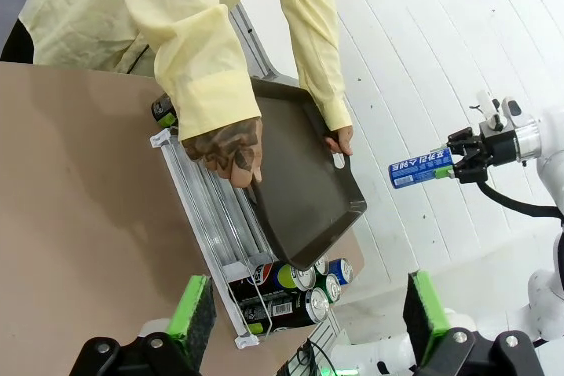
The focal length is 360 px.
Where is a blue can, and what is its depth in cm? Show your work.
Location: (419, 167)
Endpoints: (418, 156), (424, 181)
Apparent size = √((424 - 418)² + (181 - 156)²) = 26 px
True size ≈ 4.9 cm
Distance from the camera = focal length · true size / apparent size = 360 · 4.9 / 26 = 67.8 cm
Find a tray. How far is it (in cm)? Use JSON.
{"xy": [307, 188], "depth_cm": 63.6}
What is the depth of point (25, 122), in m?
0.40
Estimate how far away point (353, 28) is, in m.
2.04
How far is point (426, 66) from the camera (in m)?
1.84
